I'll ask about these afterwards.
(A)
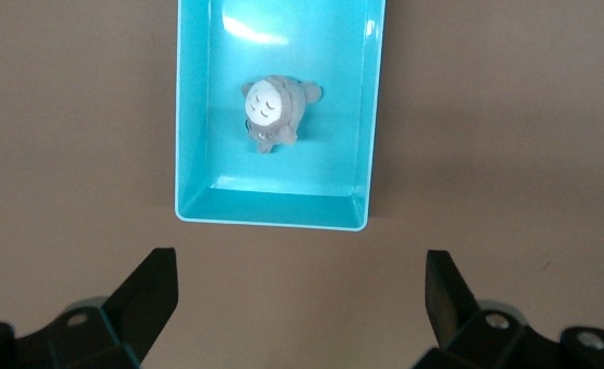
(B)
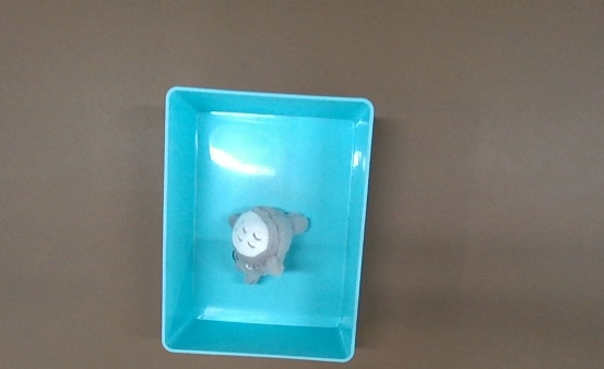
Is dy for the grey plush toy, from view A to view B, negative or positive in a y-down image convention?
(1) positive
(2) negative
1
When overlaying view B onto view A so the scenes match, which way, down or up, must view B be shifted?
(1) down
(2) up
2
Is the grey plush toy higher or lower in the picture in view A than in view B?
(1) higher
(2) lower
1
